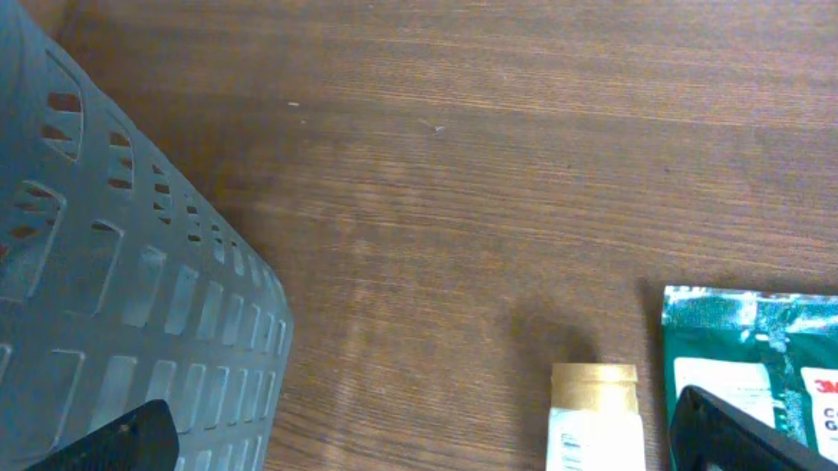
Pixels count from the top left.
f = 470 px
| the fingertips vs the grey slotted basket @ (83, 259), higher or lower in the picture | lower |
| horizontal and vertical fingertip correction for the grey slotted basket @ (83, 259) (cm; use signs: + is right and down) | (-9.3, -1.5) |
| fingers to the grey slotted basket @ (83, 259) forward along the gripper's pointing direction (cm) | 4.7 |
